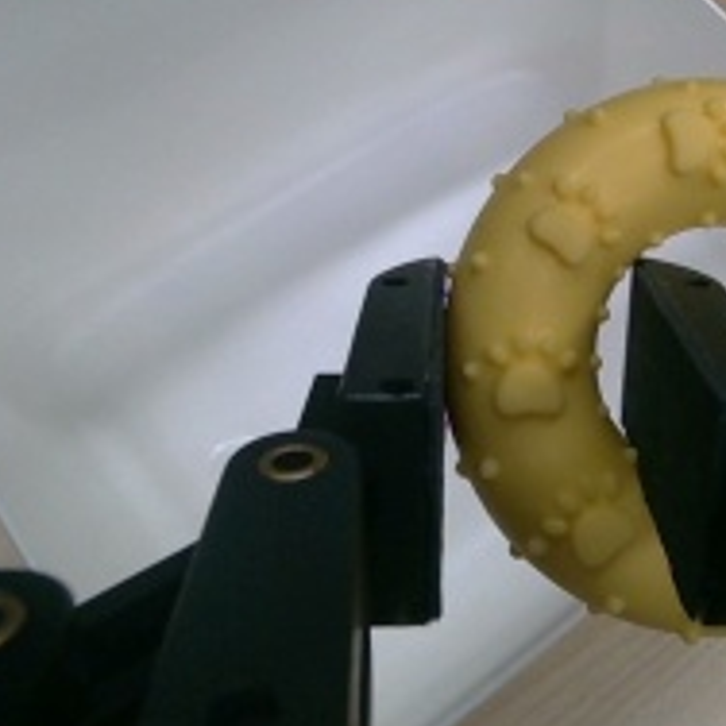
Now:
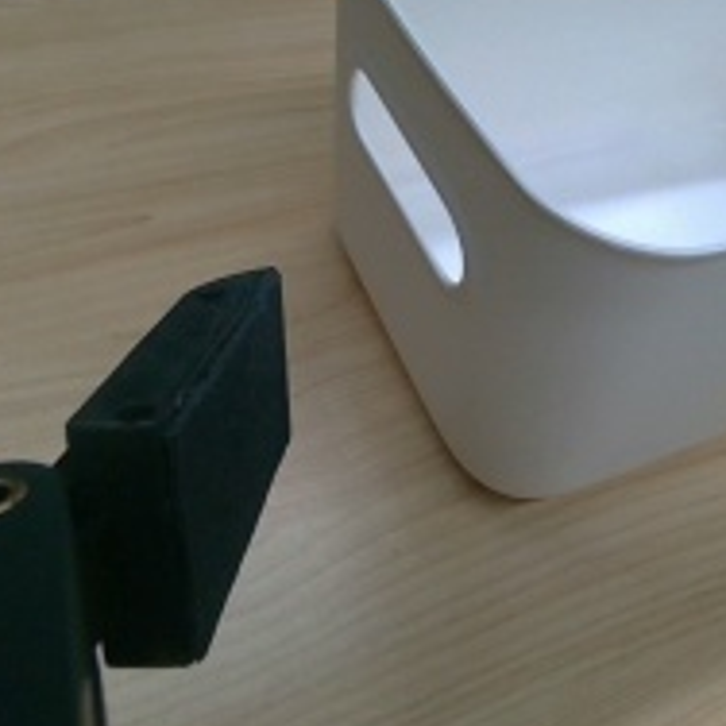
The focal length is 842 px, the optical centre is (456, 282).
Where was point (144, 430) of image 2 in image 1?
on the gripper
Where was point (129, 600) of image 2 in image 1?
on the gripper
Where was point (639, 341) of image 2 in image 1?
out of view
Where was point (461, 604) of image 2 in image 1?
out of view
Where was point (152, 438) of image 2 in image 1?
on the gripper
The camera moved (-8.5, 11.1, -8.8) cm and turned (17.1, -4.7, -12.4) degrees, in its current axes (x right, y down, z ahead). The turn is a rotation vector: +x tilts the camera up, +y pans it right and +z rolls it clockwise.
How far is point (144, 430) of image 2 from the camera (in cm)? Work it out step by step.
In image 1: it moves with the camera, so can't triangulate
Estimated depth: about 6.7 cm
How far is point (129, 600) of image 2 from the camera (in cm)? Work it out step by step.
In image 1: it moves with the camera, so can't triangulate
Estimated depth: about 7.1 cm
